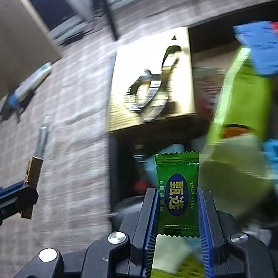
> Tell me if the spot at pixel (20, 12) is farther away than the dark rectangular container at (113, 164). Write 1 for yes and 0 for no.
1
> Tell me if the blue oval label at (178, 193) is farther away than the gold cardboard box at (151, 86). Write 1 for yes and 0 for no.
0
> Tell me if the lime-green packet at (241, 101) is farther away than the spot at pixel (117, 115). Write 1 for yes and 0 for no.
0
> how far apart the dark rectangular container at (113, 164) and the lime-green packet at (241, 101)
roughly 14.1 cm
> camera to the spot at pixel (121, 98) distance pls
Looks like 24.1 cm.
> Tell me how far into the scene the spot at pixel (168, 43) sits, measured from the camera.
The spot at pixel (168, 43) sits about 24.0 cm away.
